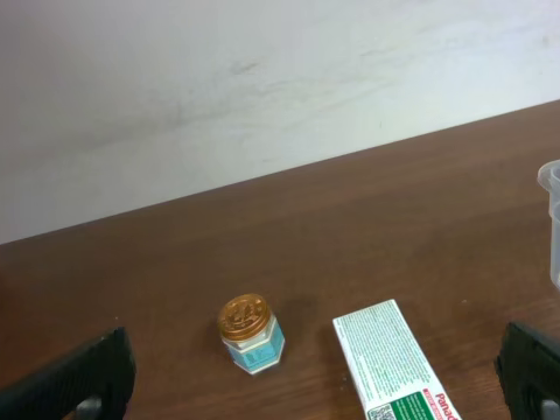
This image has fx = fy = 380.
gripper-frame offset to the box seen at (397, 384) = Right 4.8 cm; down 12.3 cm; forward 8.9 cm.
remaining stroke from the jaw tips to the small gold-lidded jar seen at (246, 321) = 14.5 cm.
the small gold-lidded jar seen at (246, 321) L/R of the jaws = Left.
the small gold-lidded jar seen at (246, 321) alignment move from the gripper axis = Left 5.3 cm; down 12.5 cm.
